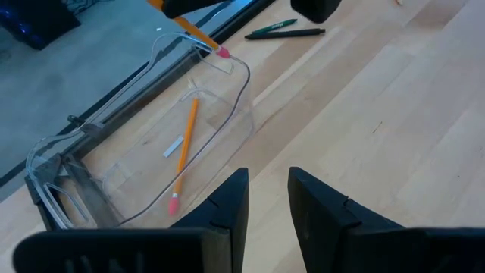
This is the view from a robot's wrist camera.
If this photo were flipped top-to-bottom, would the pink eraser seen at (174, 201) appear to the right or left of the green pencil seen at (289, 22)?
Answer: Left.
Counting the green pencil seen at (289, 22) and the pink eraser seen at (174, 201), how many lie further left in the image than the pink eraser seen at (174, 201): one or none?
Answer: None.
